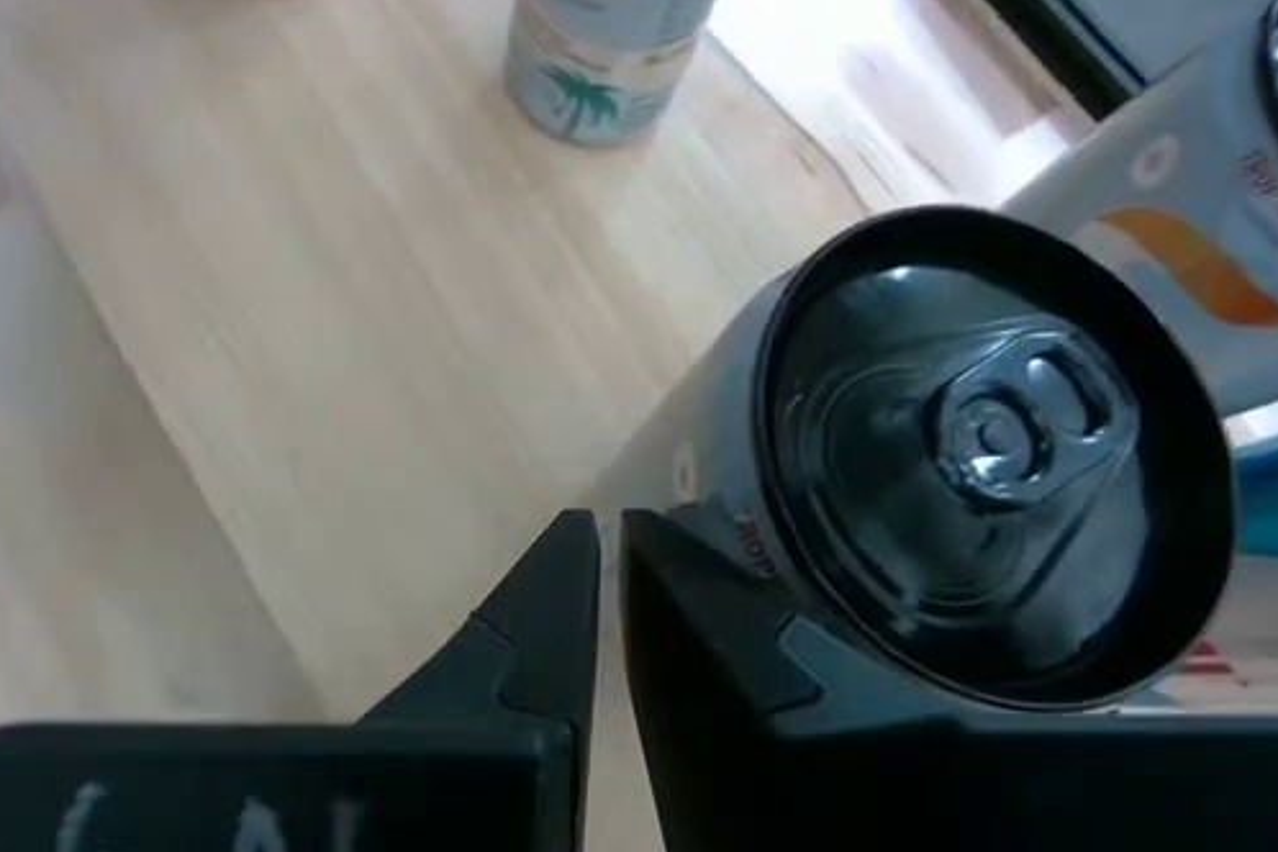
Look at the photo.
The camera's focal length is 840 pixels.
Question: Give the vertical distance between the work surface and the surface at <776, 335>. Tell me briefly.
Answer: Measured up from the work surface, the surface at <776, 335> is at 14.9 cm.

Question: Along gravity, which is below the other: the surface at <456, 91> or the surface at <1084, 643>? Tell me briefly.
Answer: The one that's lower is the surface at <456, 91>.

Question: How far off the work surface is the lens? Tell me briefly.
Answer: The camera is 23.1 cm above the work surface.

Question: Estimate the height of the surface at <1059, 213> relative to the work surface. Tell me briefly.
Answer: Relative to the work surface, the height of the surface at <1059, 213> is 12.0 cm.

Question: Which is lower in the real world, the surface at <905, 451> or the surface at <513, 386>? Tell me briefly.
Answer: Of the surface at <905, 451> and the surface at <513, 386>, the surface at <513, 386> is lower.

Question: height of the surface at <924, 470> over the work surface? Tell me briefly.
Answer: Measured up from the work surface, the surface at <924, 470> is at 14.9 cm.

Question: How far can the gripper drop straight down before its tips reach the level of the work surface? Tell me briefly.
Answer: The fingertips are 12.4 cm off the work surface.

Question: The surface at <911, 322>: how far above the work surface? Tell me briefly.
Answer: Measured up from the work surface, the surface at <911, 322> is at 14.8 cm.

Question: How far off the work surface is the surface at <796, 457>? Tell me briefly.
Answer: Relative to the work surface, the height of the surface at <796, 457> is 14.7 cm.

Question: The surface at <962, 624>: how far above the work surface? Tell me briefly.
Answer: Relative to the work surface, the height of the surface at <962, 624> is 14.7 cm.

